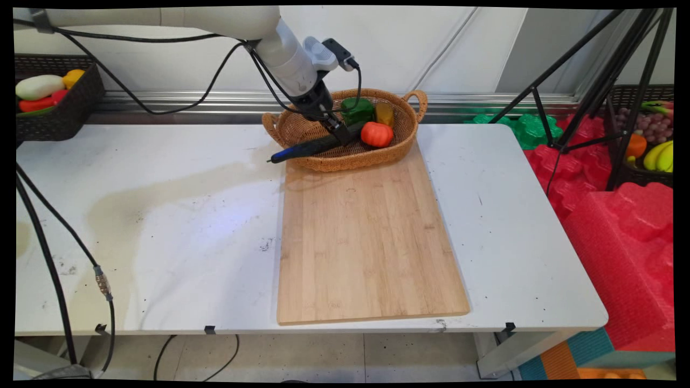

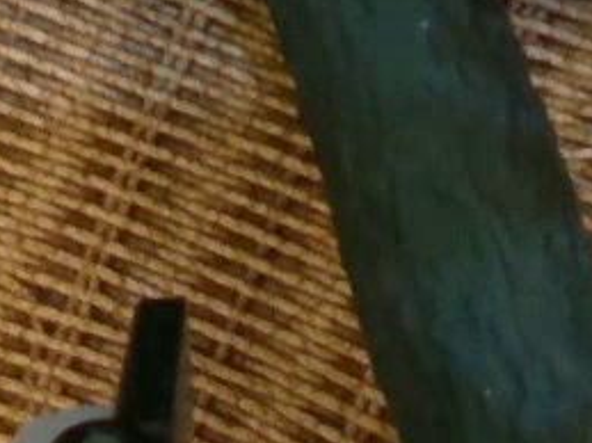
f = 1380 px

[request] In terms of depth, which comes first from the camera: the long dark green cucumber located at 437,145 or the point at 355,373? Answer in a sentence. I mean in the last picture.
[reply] The long dark green cucumber located at 437,145 is closer.
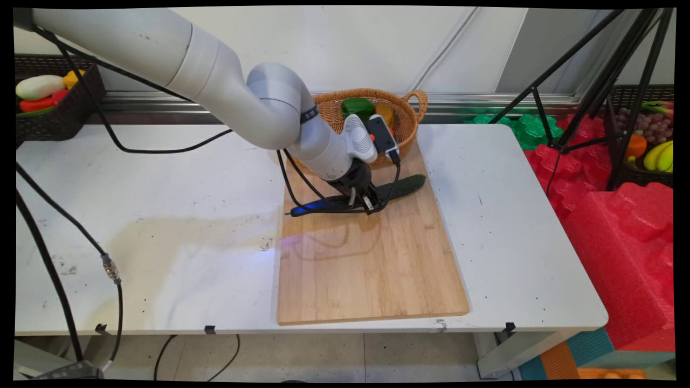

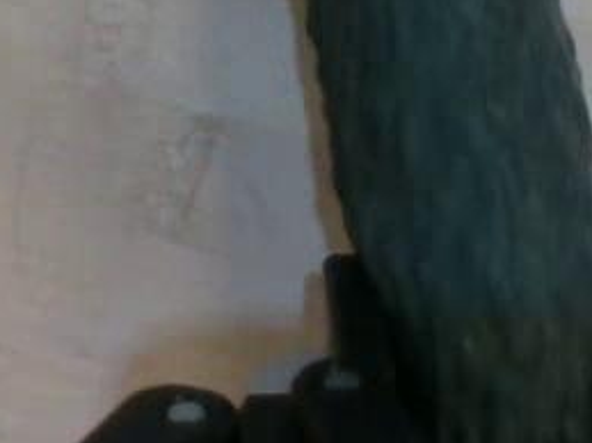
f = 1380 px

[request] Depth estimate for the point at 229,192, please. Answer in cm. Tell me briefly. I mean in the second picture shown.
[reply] Somewhere near 27.7 centimeters.
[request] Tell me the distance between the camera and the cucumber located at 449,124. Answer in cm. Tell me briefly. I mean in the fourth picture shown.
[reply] Maybe 16.4 centimeters.
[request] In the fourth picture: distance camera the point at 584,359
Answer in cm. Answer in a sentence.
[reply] Its depth is about 15.9 centimeters.
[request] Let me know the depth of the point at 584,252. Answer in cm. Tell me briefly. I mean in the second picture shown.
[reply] About 22.2 centimeters from the camera.
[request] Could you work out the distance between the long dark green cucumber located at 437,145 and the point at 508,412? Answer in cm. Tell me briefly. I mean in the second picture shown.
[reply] Looks like 4.3 centimeters.
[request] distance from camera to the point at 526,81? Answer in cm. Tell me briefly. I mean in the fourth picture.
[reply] Looks like 16.6 centimeters.
